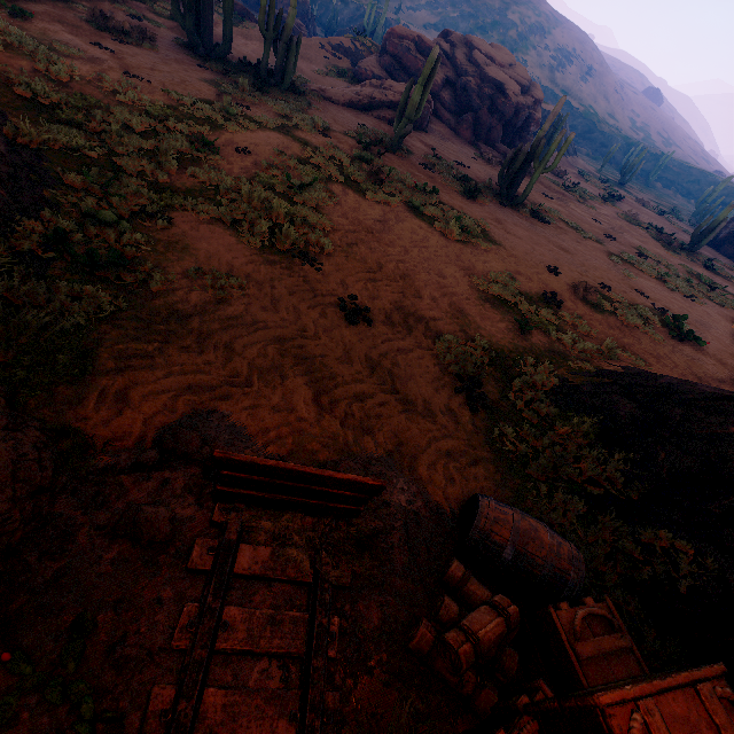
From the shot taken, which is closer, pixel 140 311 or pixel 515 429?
pixel 140 311

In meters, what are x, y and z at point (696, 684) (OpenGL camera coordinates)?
(1.84, -1.77, -2.05)

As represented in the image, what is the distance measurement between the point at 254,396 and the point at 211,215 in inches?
169

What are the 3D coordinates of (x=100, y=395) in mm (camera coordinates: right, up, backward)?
(-2527, -266, -3479)

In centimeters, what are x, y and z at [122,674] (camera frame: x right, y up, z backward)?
(-144, -181, -215)

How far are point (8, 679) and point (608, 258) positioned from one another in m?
18.7

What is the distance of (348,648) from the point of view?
263 cm

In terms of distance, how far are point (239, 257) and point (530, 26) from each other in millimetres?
85673

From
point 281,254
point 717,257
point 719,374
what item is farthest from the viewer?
point 717,257

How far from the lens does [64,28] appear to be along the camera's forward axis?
36.5ft

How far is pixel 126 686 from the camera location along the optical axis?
2119 millimetres

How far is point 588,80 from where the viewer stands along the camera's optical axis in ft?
213

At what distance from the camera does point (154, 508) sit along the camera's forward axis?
2.73 m

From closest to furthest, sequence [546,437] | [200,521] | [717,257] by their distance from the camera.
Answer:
[200,521] → [546,437] → [717,257]

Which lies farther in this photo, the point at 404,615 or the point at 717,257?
the point at 717,257

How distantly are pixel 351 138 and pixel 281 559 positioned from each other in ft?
50.0

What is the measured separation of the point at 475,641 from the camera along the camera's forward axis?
2520 millimetres

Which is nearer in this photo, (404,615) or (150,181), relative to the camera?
(404,615)

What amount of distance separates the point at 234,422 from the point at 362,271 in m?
4.47

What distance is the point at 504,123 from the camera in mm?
23547

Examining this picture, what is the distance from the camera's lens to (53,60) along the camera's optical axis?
8328 millimetres

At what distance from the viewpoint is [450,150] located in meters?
19.5

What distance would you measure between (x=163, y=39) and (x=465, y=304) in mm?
17447
